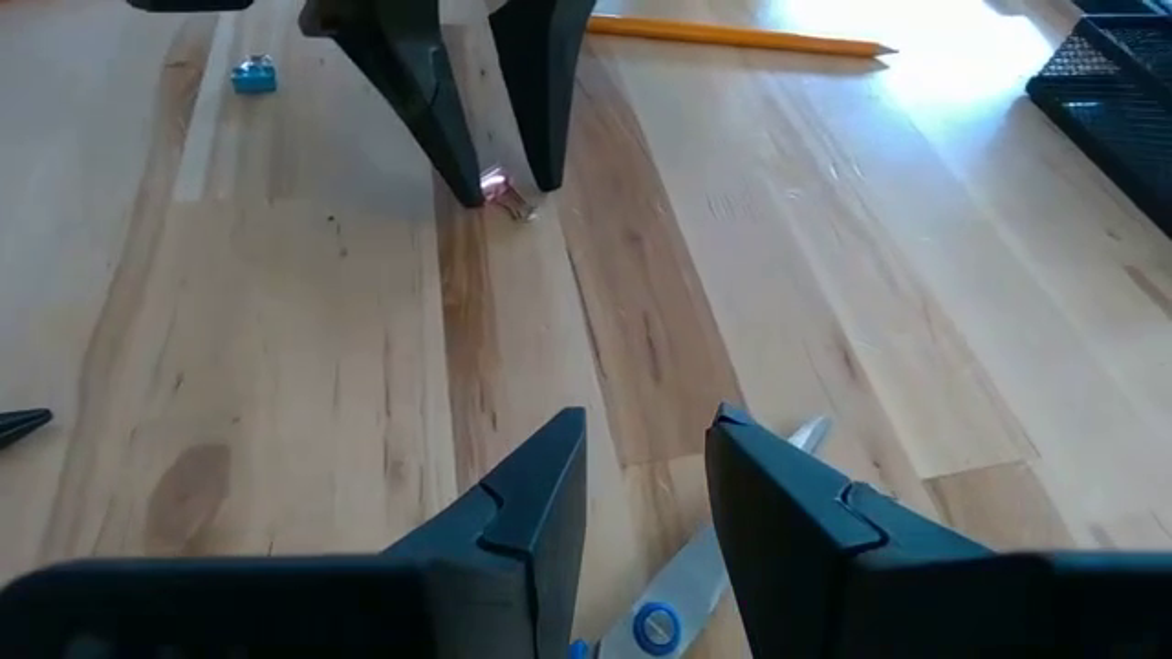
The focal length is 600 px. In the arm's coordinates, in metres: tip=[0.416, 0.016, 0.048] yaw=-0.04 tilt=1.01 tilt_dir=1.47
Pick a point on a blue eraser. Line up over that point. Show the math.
Blue eraser: at (253, 74)
Spot straight below the gripper: (618, 536)
Offset right in the image ≈ -0.147 m
Offset up in the image ≈ 0.173 m
Image right, in the arm's axes = (cos(yaw), sin(yaw)) = (cos(-0.04), sin(-0.04)) = (0.999, -0.040)
Image up, in the arm's axes = (-sin(yaw), cos(yaw)) = (0.040, 0.999)
Move = offset right × image right + offset up × image up = -0.147 × (0.999, -0.040) + 0.173 × (0.040, 0.999) = (-0.140, 0.179) m
Goal = tip + move = (0.416, 0.016) + (-0.140, 0.179) = (0.276, 0.195) m
Length of the move = √((-0.140)² + 0.179²) = 0.227 m
Lined up before moving (within 0.02 m)? 0.227 ≥ 0.02, so no
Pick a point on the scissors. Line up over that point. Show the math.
Scissors: at (661, 623)
Spot straight below the gripper: (618, 536)
Offset right in the image ≈ 0.009 m
Offset up in the image ≈ -0.022 m
Image right, in the arm's axes = (cos(yaw), sin(yaw)) = (cos(-0.04), sin(-0.04)) = (0.999, -0.040)
Image up, in the arm's axes = (-sin(yaw), cos(yaw)) = (0.040, 0.999)
Move = offset right × image right + offset up × image up = 0.009 × (0.999, -0.040) + (-0.022) × (0.040, 0.999) = (0.008, -0.022) m
Goal = tip + move = (0.416, 0.016) + (0.008, -0.022) = (0.424, -0.006) m
Length of the move = √(0.008² + (-0.022)²) = 0.023 m
Lined up before moving (within 0.02 m)? 0.023 ≥ 0.02, so no
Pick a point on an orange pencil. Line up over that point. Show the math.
Orange pencil: at (788, 39)
Spot straight below the gripper: (618, 536)
Offset right in the image ≈ 0.091 m
Offset up in the image ≈ 0.257 m
Image right, in the arm's axes = (cos(yaw), sin(yaw)) = (cos(-0.04), sin(-0.04)) = (0.999, -0.040)
Image up, in the arm's axes = (-sin(yaw), cos(yaw)) = (0.040, 0.999)
Move = offset right × image right + offset up × image up = 0.091 × (0.999, -0.040) + 0.257 × (0.040, 0.999) = (0.101, 0.253) m
Goal = tip + move = (0.416, 0.016) + (0.101, 0.253) = (0.517, 0.269) m
Length of the move = √(0.101² + 0.253²) = 0.272 m
Lined up before moving (within 0.02 m)? 0.272 ≥ 0.02, so no
